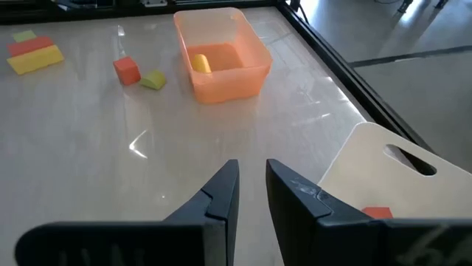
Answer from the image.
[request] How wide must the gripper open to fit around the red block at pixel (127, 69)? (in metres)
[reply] 0.032 metres
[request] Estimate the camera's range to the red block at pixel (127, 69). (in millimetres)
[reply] 378 millimetres
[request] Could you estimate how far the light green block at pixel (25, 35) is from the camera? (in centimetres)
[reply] 40.9 centimetres
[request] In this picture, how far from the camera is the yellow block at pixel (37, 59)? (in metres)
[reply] 0.391 metres
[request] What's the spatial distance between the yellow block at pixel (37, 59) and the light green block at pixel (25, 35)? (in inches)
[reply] 2.4 inches
